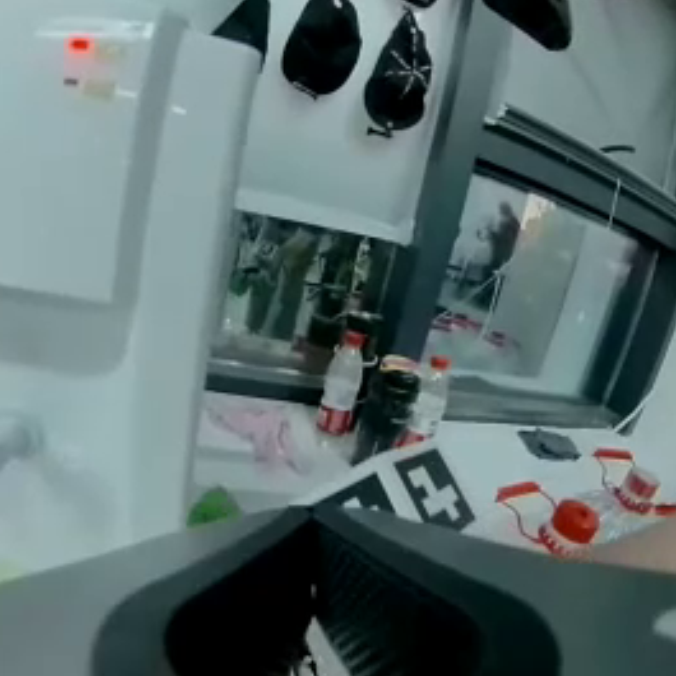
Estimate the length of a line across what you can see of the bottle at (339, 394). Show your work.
Physical size ≈ 19.6 cm
Edge pixels: (332, 435), (352, 333)
Apparent size = √((352 - 332)² + (435 - 333)²) = 104 px
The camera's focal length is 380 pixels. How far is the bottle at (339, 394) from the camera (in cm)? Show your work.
Depth = focal length · physical size / apparent size = 380 · 19.6 / 104 = 71.6 cm
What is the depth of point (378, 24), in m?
0.680
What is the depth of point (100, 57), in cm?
9.7
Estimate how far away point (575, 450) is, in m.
0.863
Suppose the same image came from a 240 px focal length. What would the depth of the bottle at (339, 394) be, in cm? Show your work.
Depth = focal length · physical size / apparent size = 240 · 19.6 / 104 = 45.2 cm
